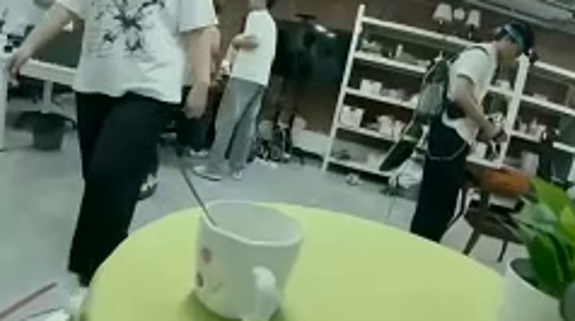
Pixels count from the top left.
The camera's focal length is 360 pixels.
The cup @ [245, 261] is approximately 8.8 centimetres in width.
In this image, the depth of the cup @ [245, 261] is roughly 30.7 centimetres.
